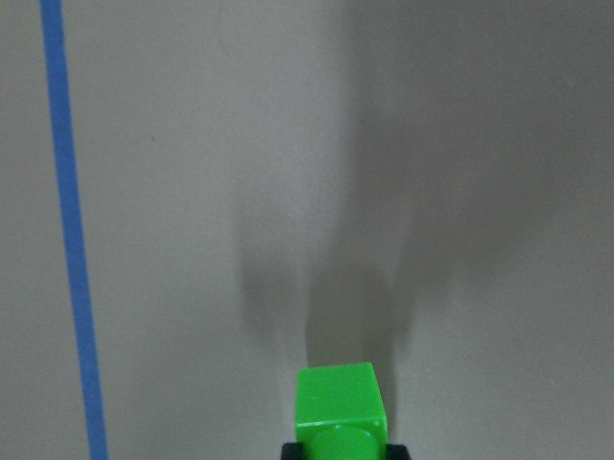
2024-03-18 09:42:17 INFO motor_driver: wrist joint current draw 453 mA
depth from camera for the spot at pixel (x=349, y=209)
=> 19.5 centimetres.
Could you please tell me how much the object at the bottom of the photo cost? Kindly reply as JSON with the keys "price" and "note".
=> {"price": null, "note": "I'm sorry, but the price can't be told from the photo."}
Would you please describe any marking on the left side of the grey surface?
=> A narrow, nearly straight blue line runs from top to bottom along the left side.
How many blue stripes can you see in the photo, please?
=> Just one.
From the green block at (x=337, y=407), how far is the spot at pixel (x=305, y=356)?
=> 5.4 centimetres.
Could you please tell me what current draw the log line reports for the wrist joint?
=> The log line reports a wrist joint current draw of 453 mA.
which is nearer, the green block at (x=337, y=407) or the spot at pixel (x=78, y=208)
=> The green block at (x=337, y=407).
